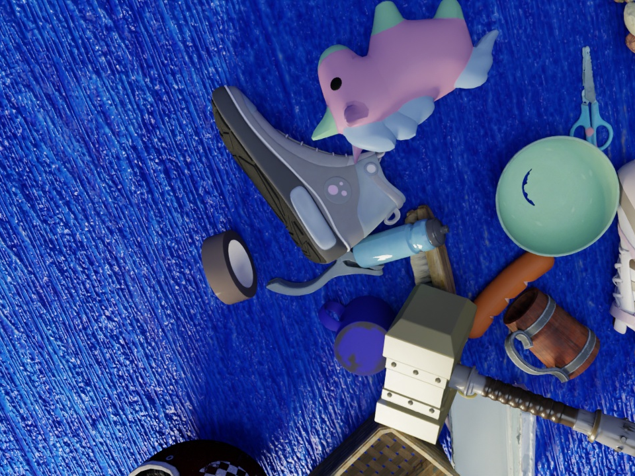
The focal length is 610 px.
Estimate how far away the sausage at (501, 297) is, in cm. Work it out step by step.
Opposite edges: (469, 337), (552, 257)
Physical span parallel to the image plane: about 15.9 cm
Span in the image = sqrt((552 - 469)^2 + (337 - 257)^2) = 115 px
Distance = focal length * physical span / span in the image = 610 * 15.9 / 115 = 84.3 cm
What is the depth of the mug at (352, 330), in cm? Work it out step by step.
Opposite edges: (360, 296), (360, 375)
Physical span parallel to the image plane: about 10.8 cm
Span in the image = 375 - 296 = 79 px
Distance = focal length * physical span / span in the image = 610 * 10.8 / 79 = 83.4 cm
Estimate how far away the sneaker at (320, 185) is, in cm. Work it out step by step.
Opposite edges: (217, 88), (339, 256)
Physical span parallel to the image plane: about 26.1 cm
Span in the image = sqrt((339 - 217)^2 + (256 - 88)^2) = 208 px
Distance = focal length * physical span / span in the image = 610 * 26.1 / 208 = 76.5 cm
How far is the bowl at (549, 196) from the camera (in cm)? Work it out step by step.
Opposite edges: (495, 196), (619, 196)
Physical span parallel to the image plane: about 15.7 cm
Span in the image = 619 - 495 = 124 px
Distance = focal length * physical span / span in the image = 610 * 15.7 / 124 = 77.2 cm
